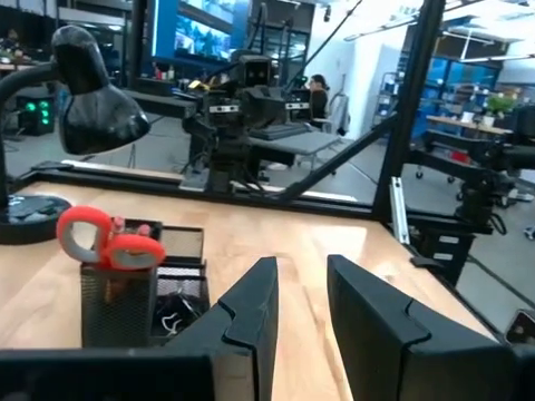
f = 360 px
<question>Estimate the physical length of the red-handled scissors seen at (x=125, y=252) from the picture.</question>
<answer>about 7.1 cm</answer>
